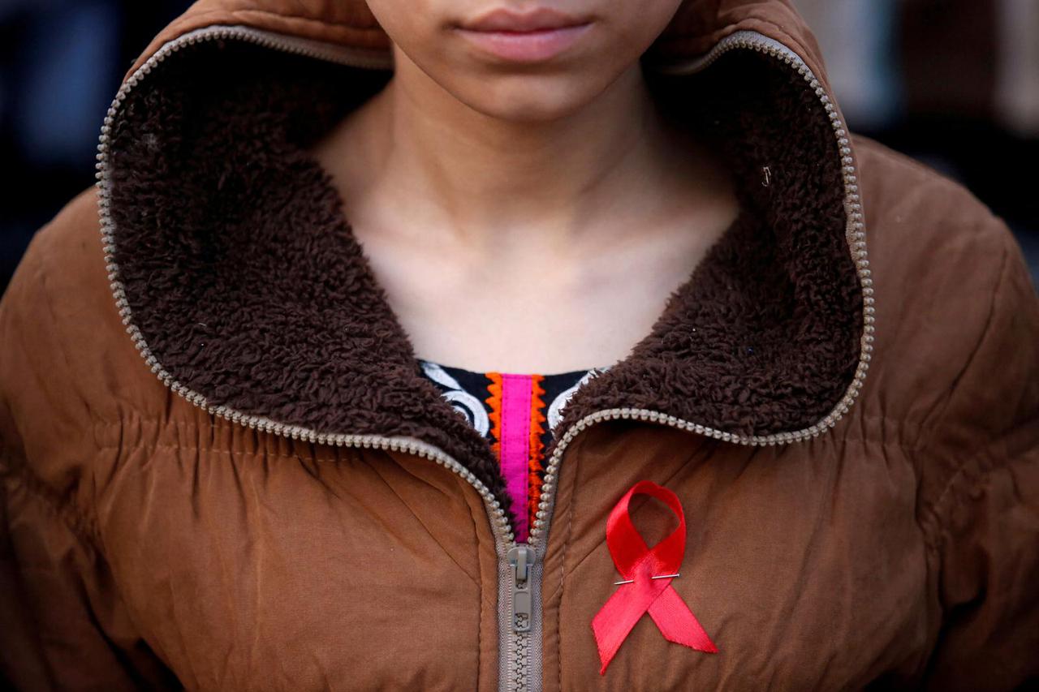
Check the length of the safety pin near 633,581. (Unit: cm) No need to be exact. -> Roughly 2 cm.
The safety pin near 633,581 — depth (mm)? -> Roughly 640 mm.
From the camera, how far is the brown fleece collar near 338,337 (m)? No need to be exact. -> Roughly 0.66 m.
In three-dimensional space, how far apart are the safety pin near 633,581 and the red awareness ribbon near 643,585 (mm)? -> Roughly 4 mm.
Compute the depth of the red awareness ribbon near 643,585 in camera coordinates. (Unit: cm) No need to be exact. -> Roughly 64 cm.
